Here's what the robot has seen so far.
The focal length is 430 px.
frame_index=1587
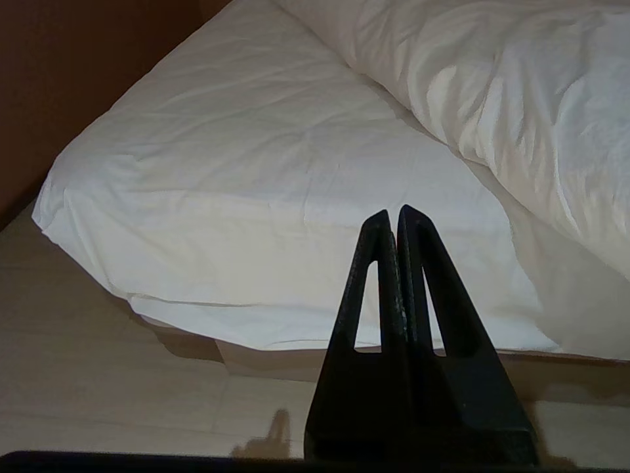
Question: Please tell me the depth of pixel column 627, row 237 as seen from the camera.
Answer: 35.7 centimetres, roughly.

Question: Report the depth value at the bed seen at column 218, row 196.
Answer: Maybe 57.7 centimetres.

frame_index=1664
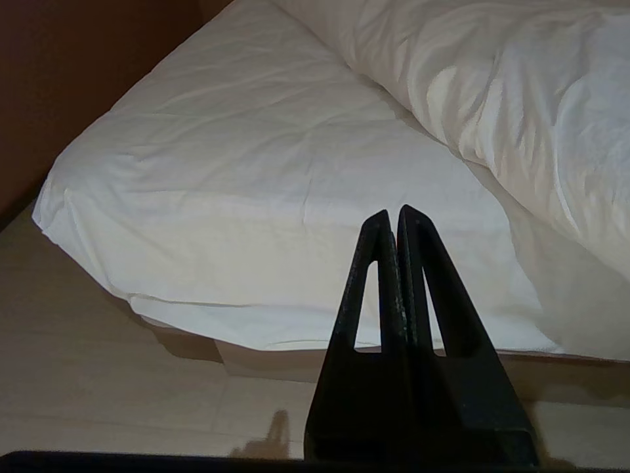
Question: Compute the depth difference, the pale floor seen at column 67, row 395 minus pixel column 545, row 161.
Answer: 56.8 centimetres more distance.

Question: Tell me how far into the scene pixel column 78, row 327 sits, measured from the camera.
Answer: 110.1 centimetres, roughly.

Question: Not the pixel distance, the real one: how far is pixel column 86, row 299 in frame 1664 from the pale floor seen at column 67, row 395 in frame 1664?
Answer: 25.8 centimetres or so.

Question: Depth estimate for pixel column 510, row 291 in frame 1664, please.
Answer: Pixel column 510, row 291 in frame 1664 sits about 55.1 centimetres away.

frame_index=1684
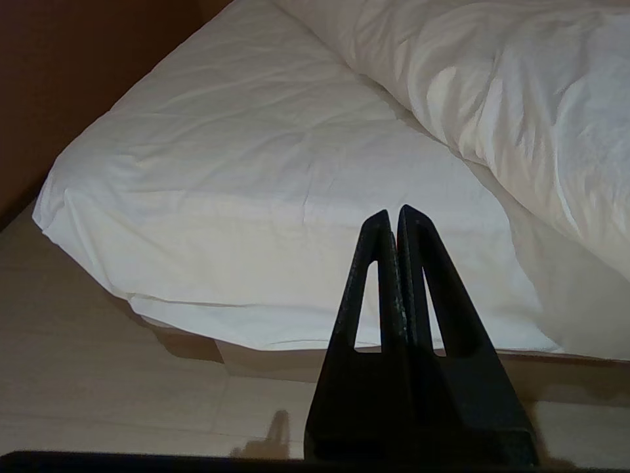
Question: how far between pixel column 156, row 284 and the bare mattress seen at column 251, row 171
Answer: Around 25.3 centimetres.

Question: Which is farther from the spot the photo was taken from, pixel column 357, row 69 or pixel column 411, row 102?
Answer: Pixel column 357, row 69 is the more distant one.

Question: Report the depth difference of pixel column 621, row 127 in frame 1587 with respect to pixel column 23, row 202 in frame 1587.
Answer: Close to -113.8 centimetres.

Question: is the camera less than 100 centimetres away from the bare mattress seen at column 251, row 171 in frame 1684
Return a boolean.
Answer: True

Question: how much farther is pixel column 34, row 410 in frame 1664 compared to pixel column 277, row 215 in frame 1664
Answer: The gap is 40.5 centimetres.

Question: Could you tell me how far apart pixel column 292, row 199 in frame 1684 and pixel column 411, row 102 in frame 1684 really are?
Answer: I get 21.5 centimetres.

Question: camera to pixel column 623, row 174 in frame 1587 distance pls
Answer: 34.9 centimetres from the camera.

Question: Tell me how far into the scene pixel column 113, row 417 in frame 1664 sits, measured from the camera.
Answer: 93.4 centimetres, roughly.

